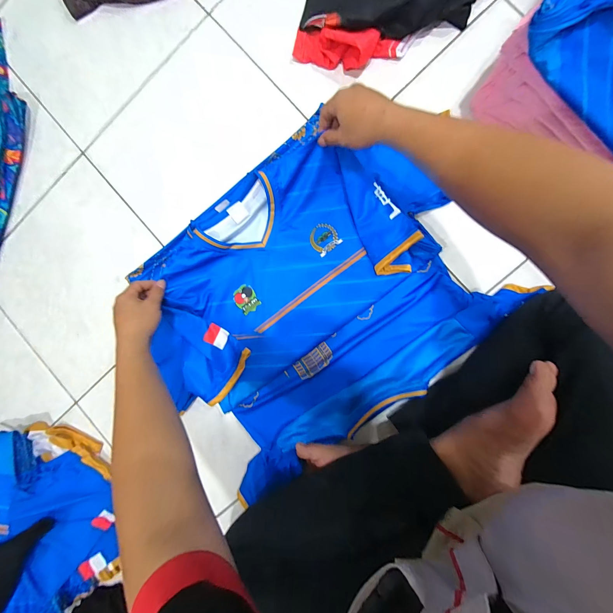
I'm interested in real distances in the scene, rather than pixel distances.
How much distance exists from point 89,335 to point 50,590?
524 millimetres

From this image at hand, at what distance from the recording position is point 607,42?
32.6 cm

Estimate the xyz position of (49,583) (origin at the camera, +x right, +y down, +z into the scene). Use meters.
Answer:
(-0.529, 0.572, 0.538)

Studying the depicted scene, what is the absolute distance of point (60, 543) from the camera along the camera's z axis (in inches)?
21.37

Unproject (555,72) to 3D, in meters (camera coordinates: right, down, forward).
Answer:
(0.336, -0.317, 0.352)

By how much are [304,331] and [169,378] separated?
0.928 ft

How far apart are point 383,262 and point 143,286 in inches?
17.58

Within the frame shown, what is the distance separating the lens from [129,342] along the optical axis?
40.5 cm

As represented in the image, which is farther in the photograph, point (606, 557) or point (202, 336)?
point (202, 336)

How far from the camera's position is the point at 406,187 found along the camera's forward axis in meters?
0.482

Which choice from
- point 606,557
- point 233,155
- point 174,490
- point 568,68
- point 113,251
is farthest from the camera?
point 233,155

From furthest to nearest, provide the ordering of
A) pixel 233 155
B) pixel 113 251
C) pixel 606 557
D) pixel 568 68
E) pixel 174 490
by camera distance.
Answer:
pixel 233 155 > pixel 113 251 > pixel 568 68 > pixel 174 490 > pixel 606 557

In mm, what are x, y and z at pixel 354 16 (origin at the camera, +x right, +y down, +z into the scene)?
(89, -534, 480)

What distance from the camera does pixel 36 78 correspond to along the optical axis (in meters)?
0.615

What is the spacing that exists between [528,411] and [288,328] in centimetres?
38.8

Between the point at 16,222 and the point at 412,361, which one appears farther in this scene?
the point at 16,222

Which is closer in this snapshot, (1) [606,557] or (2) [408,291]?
(1) [606,557]

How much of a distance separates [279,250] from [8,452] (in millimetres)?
706

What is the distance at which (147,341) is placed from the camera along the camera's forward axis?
418mm

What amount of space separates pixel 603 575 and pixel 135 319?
0.569m

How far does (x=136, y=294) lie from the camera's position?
1.522 feet

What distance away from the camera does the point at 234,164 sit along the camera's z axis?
648 mm

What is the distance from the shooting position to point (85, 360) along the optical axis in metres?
0.605
